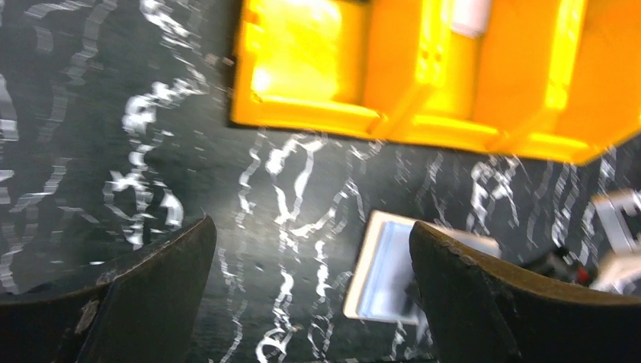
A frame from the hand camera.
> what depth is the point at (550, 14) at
Maybe 0.262 m.
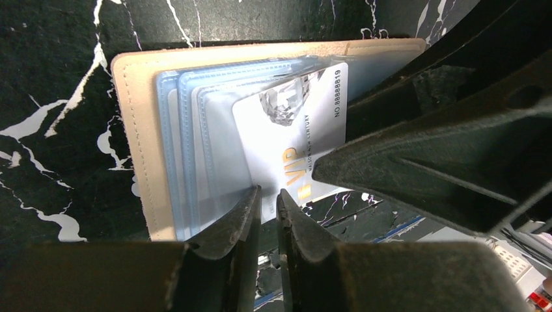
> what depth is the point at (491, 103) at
Maybe 0.093 m.
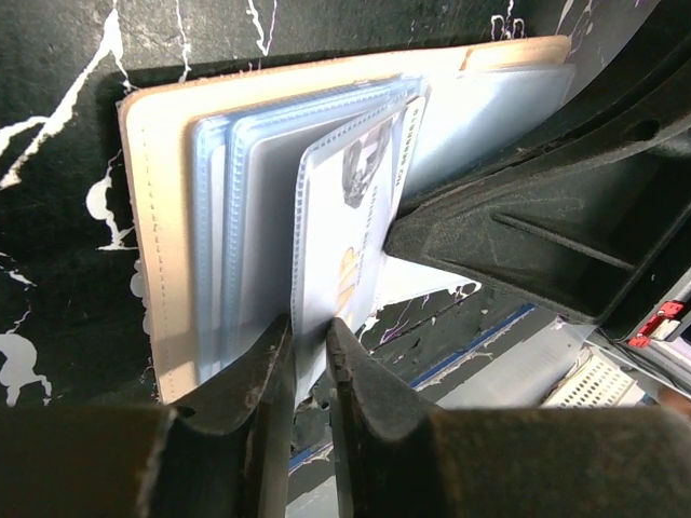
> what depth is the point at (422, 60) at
Maybe 0.132 m.
